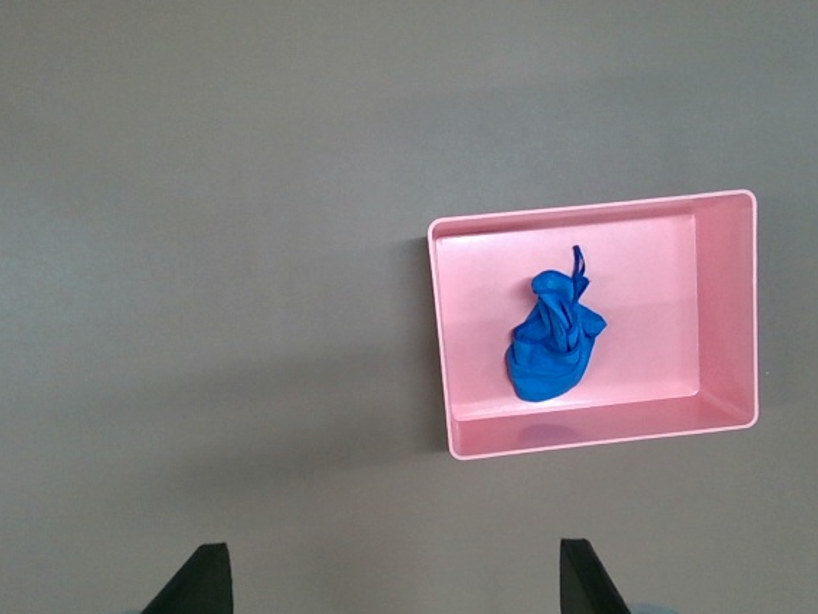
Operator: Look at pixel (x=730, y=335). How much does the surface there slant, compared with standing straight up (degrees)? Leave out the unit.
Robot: 5
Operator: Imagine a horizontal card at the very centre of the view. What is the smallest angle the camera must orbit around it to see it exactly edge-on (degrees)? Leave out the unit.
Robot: 85
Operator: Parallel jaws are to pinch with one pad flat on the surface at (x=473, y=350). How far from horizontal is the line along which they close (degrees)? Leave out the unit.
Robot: 89
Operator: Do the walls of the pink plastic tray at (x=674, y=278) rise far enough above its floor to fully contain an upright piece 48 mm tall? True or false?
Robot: True.
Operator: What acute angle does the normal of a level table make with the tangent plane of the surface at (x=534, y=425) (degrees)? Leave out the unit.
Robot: 7
